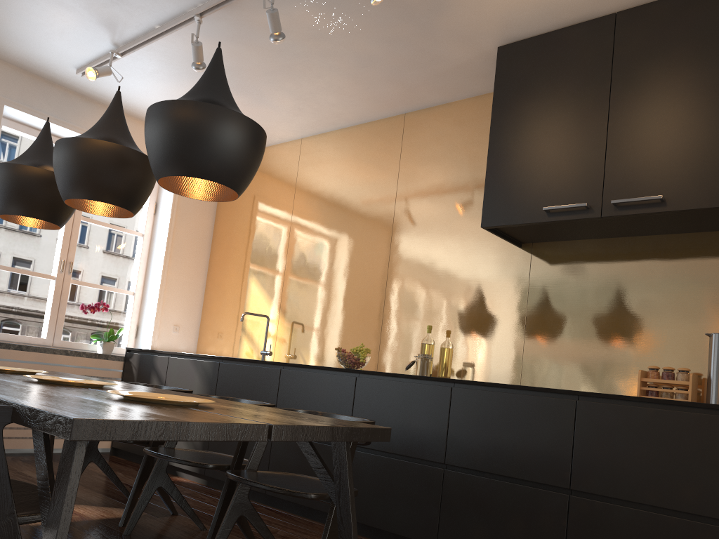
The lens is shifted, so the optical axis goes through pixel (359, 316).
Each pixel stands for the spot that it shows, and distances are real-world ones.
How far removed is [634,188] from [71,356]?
411 centimetres

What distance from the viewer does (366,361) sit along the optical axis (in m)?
3.81

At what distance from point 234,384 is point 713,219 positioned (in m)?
2.94

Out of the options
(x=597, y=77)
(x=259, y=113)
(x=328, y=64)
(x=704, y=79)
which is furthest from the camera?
(x=259, y=113)

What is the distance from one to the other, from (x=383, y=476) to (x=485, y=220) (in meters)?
1.48

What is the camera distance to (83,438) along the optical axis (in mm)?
1289

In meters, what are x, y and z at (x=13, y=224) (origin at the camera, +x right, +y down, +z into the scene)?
(-25.97, -6.86, 46.63)

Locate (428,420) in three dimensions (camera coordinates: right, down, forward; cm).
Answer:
(35, 53, 315)

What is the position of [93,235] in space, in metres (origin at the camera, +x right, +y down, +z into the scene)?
(-21.26, -6.46, 49.66)

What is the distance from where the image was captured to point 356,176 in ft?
15.5

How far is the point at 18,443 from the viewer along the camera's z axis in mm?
4540

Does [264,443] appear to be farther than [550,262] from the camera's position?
No

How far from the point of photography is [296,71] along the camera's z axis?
4.07m

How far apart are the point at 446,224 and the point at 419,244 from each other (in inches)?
9.5

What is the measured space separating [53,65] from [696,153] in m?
4.15

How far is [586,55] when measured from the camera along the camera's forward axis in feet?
10.3

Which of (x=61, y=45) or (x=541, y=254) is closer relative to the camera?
(x=541, y=254)

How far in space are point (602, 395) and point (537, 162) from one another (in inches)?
51.1

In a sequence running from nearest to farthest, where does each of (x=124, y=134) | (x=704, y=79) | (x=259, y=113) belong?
1. (x=124, y=134)
2. (x=704, y=79)
3. (x=259, y=113)

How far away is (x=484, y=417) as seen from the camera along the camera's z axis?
2954mm

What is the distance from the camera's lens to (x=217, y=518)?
257cm

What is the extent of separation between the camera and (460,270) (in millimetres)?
3999
